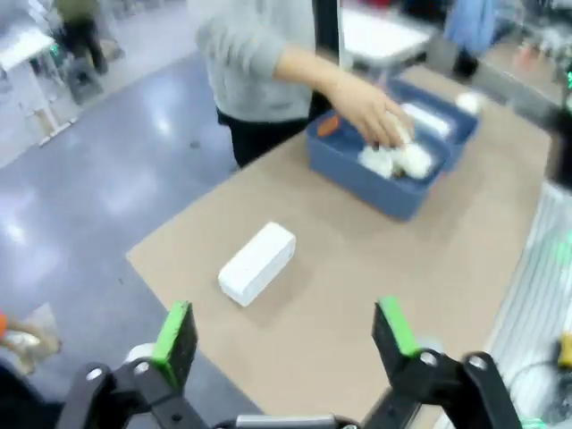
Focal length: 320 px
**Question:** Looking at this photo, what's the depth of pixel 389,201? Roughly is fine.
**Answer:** Roughly 58cm from the viewpoint.

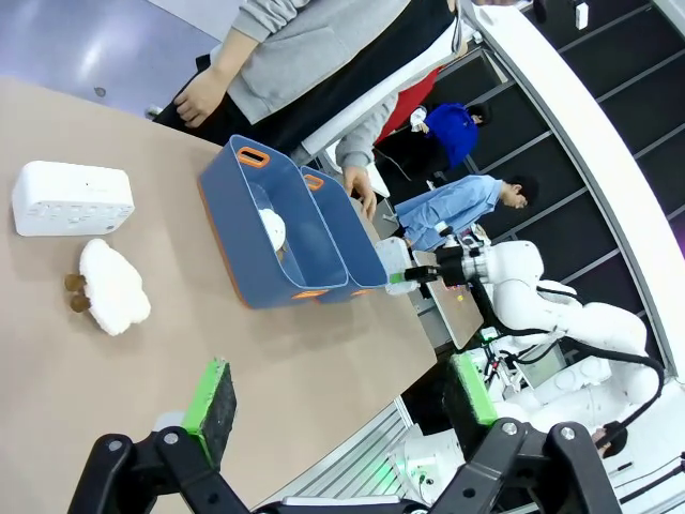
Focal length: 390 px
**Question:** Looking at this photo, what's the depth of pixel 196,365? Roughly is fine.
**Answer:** Roughly 43cm from the viewpoint.

